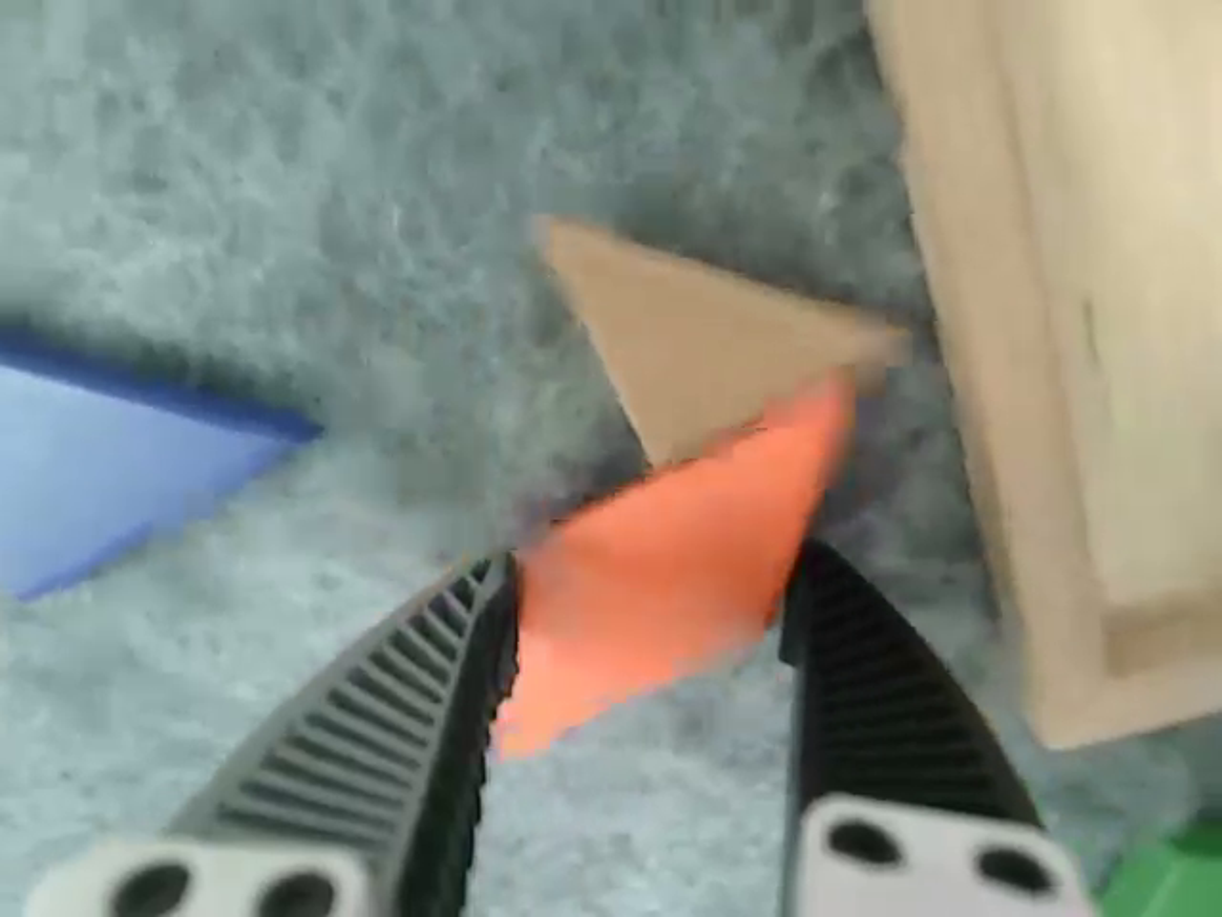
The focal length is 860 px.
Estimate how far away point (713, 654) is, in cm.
12.0
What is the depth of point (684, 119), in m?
0.104
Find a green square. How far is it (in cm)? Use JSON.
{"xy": [1175, 881], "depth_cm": 13.2}
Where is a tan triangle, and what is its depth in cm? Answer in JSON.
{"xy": [697, 335], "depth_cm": 11.0}
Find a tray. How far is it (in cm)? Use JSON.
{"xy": [1070, 383], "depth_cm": 11.0}
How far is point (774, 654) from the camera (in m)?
0.130
